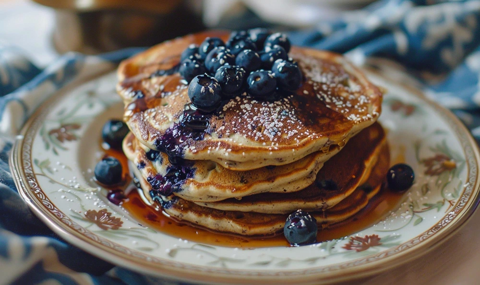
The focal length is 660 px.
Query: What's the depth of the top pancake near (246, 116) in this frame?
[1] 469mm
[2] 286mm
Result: [2] 286mm
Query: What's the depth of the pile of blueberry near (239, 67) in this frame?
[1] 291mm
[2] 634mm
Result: [1] 291mm
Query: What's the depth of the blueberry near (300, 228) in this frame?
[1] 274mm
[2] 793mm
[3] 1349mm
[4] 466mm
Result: [1] 274mm
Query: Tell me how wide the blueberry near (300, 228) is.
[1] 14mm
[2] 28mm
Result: [1] 14mm
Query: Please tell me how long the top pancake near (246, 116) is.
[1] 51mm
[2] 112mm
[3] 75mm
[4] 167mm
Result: [2] 112mm
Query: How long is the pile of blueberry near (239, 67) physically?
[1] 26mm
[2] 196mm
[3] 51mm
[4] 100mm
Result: [3] 51mm
